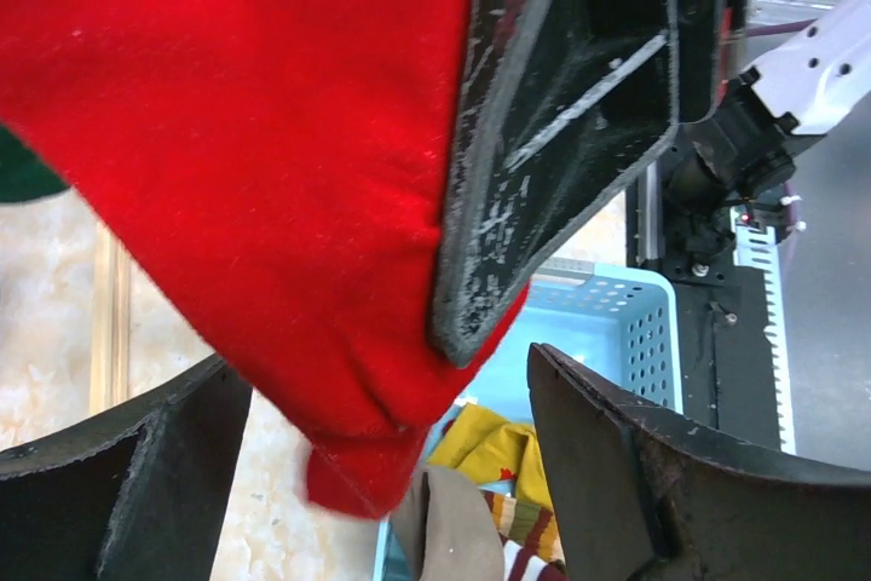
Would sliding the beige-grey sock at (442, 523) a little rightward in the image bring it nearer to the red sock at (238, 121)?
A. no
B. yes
A
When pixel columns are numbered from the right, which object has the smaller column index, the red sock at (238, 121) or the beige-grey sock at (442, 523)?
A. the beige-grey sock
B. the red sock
A
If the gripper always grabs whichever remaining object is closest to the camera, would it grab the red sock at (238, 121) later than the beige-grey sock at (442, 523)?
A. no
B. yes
A
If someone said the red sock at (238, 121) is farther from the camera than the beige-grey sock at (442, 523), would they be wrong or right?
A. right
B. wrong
B
